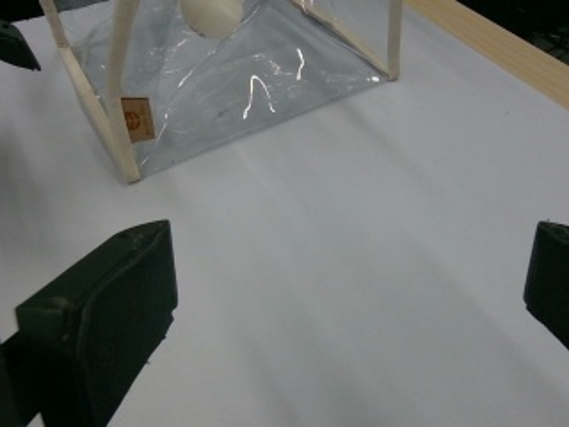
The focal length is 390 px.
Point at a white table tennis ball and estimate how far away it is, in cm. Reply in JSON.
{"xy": [217, 22], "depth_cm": 24.6}
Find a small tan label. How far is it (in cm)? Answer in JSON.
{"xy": [136, 105], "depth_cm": 25.9}
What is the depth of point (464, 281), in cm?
23.6
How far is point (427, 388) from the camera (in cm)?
20.0
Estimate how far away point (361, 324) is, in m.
0.220
